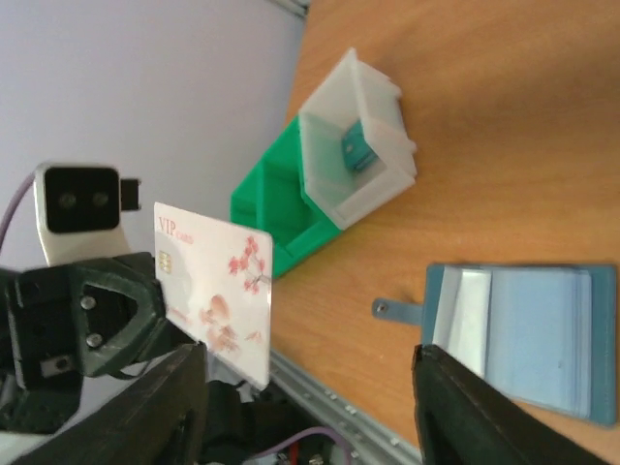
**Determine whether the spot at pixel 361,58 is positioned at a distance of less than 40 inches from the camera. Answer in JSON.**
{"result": true}

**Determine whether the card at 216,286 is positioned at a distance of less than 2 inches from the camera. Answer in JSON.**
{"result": false}

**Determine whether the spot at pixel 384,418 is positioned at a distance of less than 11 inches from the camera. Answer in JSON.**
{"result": false}

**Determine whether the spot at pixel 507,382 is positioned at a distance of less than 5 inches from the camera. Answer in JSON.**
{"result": false}

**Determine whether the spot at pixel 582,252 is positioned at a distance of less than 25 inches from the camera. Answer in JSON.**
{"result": true}

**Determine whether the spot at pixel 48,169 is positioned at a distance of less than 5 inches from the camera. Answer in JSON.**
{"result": false}

